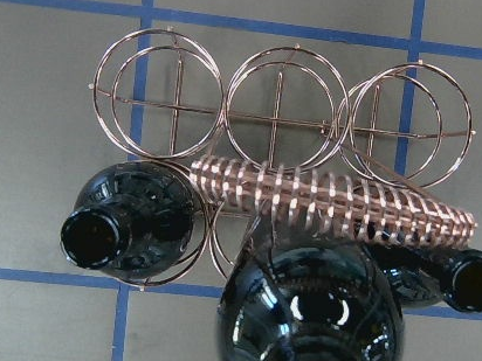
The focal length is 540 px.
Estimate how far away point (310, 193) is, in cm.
16.3
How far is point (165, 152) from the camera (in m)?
0.48
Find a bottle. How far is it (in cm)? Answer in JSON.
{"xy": [128, 230], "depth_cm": 23.3}
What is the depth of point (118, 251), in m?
0.23
